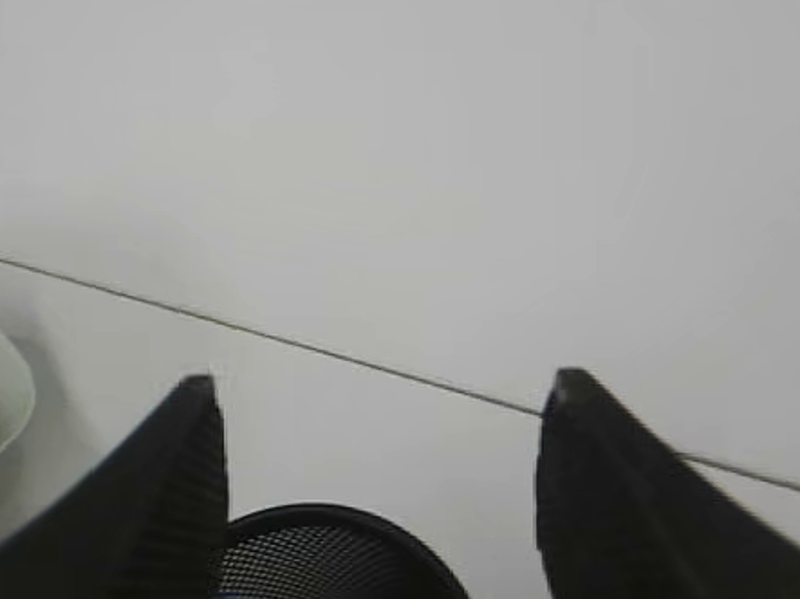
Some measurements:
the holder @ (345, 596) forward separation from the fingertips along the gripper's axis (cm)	5.0
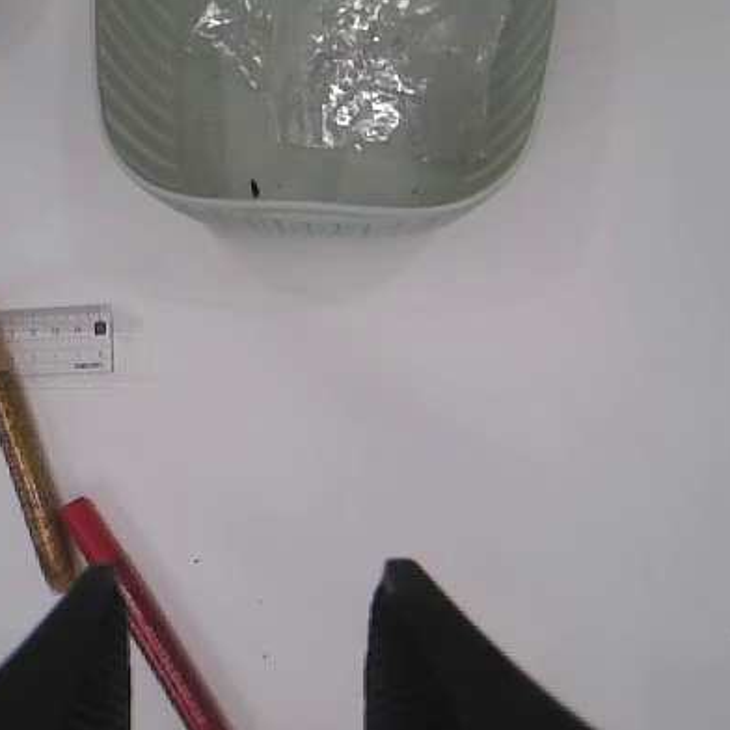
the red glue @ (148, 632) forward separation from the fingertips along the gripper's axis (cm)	21.2
